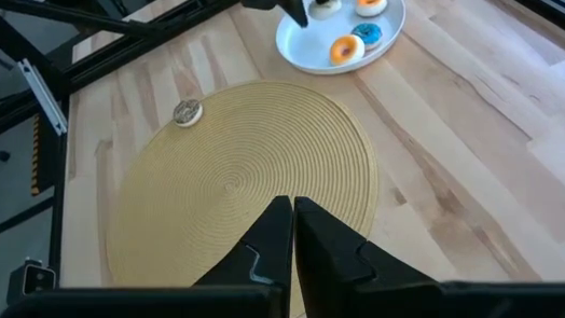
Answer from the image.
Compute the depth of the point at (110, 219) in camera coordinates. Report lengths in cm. 49.3 cm.
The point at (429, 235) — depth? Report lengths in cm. 35.7 cm.
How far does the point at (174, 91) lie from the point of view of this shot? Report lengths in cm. 60.6 cm.
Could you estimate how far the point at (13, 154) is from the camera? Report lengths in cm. 215.9 cm.
